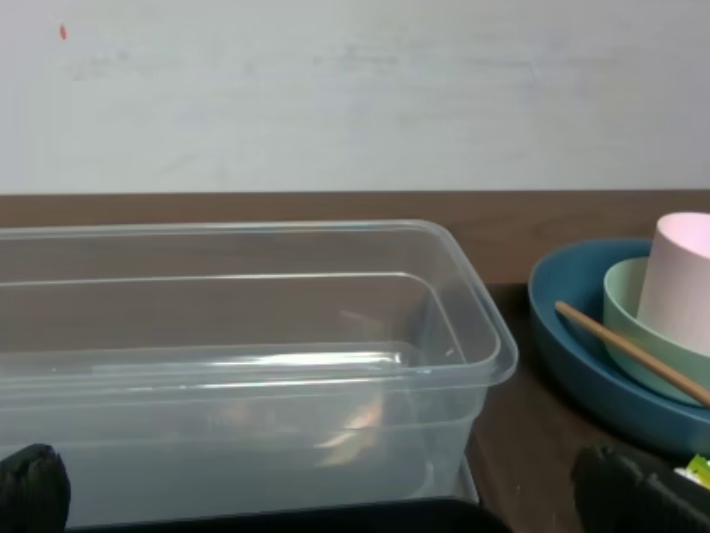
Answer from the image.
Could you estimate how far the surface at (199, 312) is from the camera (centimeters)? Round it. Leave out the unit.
33
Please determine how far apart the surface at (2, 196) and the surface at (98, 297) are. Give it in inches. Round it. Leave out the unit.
14
